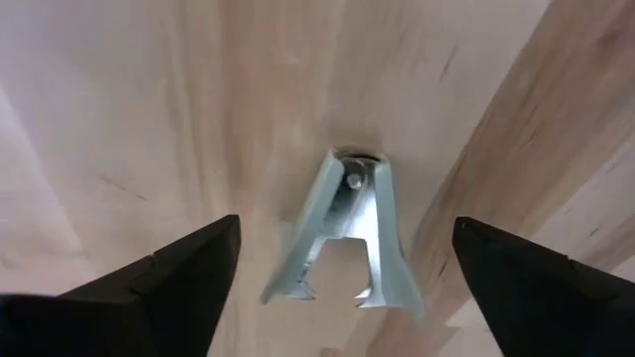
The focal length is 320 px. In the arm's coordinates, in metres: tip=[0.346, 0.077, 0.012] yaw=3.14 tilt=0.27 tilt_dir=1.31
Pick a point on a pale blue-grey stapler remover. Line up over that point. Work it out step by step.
Pale blue-grey stapler remover: pixel (342, 233)
Going straight down, the gripper lands at: (349, 217)
Gap right in the picture ≈ -0.002 m
Gap up in the picture ≈ 0.008 m (measured parallel to the ground, though from here the point appears below the landing spot)
Picture right, in the arm's axes = (cos(yaw), sin(yaw)) = (cos(3.14), sin(3.14)) = (-1.000, 0.002)
Picture up, in the arm's axes = (-sin(yaw), cos(yaw)) = (-0.002, -1.000)
Move = gap right × picture right + gap up × picture up = -0.002 × (-1.000, 0.002) + 0.008 × (-0.002, -1.000) = (0.002, -0.008) m
Goal = tip + move = (0.346, 0.077) + (0.002, -0.008) = (0.348, 0.069) m
Distance to move = √(0.002² + (-0.008)²) = 0.008 m
Already lined up (within 0.02 m)? 0.008 < 0.02, so yes
